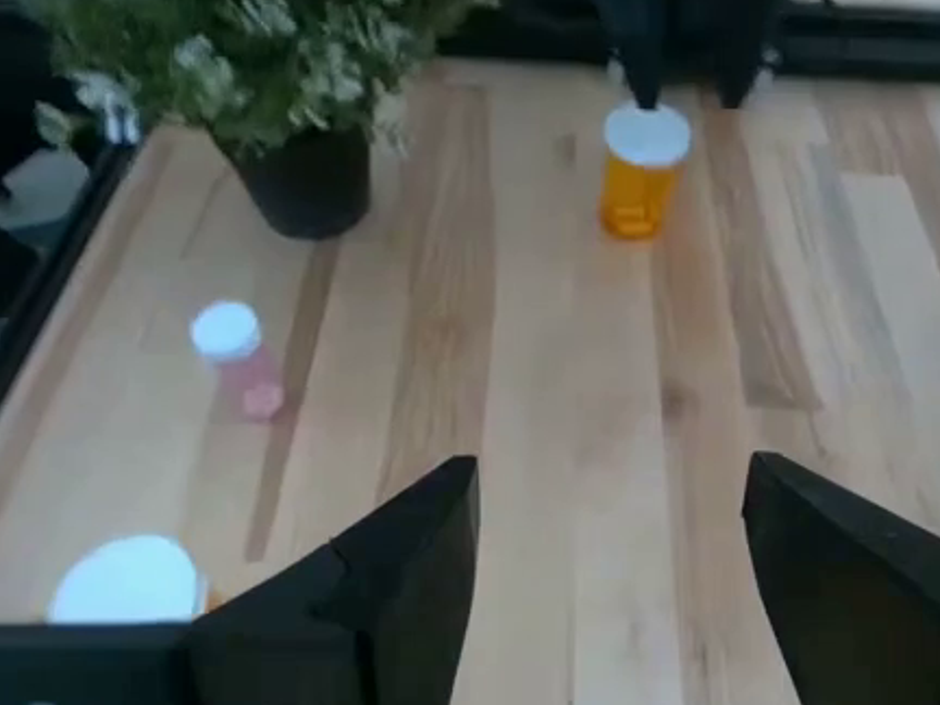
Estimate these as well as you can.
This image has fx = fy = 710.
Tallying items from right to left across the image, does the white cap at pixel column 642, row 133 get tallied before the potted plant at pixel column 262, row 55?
Yes
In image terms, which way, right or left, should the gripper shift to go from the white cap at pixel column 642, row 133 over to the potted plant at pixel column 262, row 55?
Left
